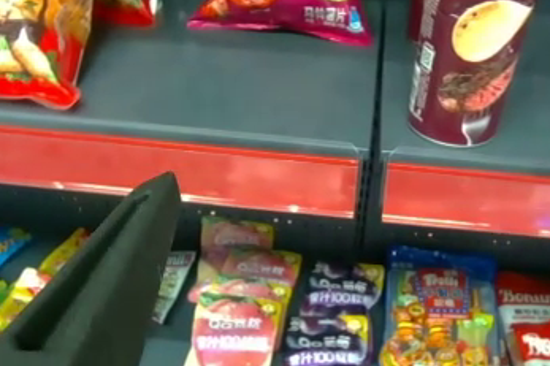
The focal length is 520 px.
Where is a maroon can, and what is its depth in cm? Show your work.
Pixel: (474, 32)
Opposite edges: (420, 22), (523, 37)
Apparent size = sqrt((523 - 420)^2 + (37 - 22)^2) = 104 px
Actual size ≈ 6.3 cm
Depth = focal length * actual size / apparent size = 520 * 6.3 / 104 = 31.5 cm
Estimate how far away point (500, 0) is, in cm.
28.6
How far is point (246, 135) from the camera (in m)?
0.334
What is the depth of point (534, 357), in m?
0.658
